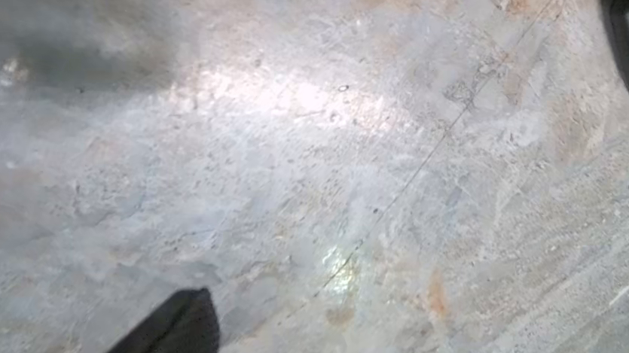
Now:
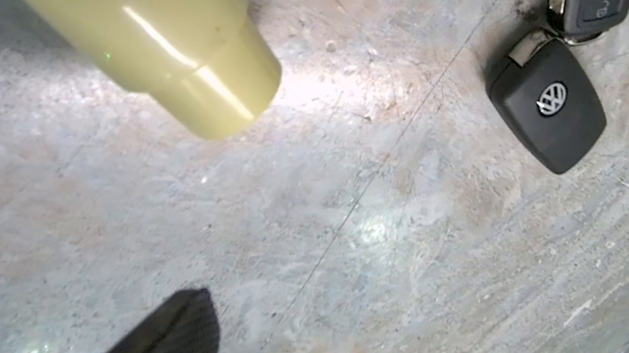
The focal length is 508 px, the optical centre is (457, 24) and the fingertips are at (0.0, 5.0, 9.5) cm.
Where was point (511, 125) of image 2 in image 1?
[619, 48]
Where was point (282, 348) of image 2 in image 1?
[374, 253]
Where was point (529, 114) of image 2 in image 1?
out of view
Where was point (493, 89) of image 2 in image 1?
[612, 4]
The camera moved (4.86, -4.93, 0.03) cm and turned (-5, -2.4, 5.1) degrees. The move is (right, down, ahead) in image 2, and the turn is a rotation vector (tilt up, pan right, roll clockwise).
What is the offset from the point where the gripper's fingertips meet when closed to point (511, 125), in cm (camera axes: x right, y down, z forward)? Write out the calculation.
In image 1: (619, 48)
Lens distortion: small
With the camera's turn undone = (619, 48) rotated by (5, 2.4, -5.1) degrees = (642, -12)
Parallax in y = -12 - 125 = -137 px
Pixels from centre = -12 - 24 = -36 px
Depth = (focal length * move down - pixels from centre * move ahead) / parallax = (508 * (-4.93) - (-36) * 0.03) / (-137) = (-2504.44 - (-1.08)) / (-137) = -2503.36 / (-137) = 18.3 cm
Right of the camera ≈ 1.9 cm
Down from the camera ≈ 3.4 cm
From the fingertips = (right, down, depth) - fingertips = (1.9, 3.4, 18.3) - (0.0, 5.0, 9.5) = (1.9, -1.6, 8.8) cm
Is that point where the fingertips would close? no
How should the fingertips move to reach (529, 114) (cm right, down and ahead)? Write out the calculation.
In image 1: out of view, so can't triangulate
Depth by eye ≈ 17.9 cm
Right of the camera ≈ 2.5 cm
Down from the camera ≈ 3.0 cm
From the fingertips = (right, down, depth) - fingertips = (2.5, 3.0, 17.9) - (0.0, 5.0, 9.5) = (2.5, -2.0, 8.4) cm
Is that point where the fingertips would close? no
